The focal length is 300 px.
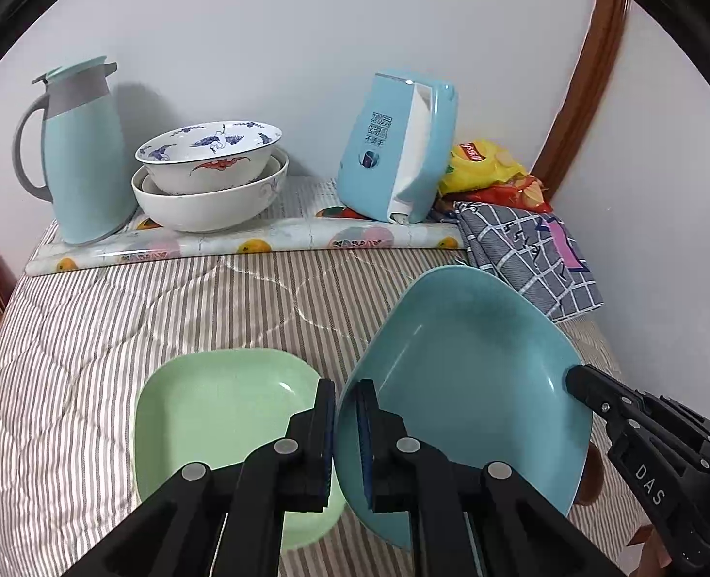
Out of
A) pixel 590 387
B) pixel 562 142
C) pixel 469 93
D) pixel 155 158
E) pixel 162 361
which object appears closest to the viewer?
pixel 590 387

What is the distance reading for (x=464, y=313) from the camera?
0.523ft

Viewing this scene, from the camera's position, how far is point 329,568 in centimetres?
13.7

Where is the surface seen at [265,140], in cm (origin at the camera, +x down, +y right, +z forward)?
(-19.8, -11.6, 34.7)

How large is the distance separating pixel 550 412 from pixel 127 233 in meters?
0.46

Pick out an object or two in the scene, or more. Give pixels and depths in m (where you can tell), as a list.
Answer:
- light green square plate [217,422]: 0.186 m
- teal jug [81,155]

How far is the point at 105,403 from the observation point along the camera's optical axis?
0.17 meters

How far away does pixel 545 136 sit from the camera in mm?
523

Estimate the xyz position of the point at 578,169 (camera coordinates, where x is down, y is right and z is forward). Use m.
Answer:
(-0.284, 0.511, 0.499)

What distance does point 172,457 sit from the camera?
159 mm

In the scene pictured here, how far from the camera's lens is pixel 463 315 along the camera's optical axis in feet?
0.52

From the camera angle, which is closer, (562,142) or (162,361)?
(162,361)

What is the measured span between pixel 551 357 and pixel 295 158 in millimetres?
448

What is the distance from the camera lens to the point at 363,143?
13.65 inches

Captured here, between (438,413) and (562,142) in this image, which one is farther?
(562,142)

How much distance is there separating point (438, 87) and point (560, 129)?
0.47 meters

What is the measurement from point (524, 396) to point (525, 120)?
606mm

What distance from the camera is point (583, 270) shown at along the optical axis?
1.340 feet
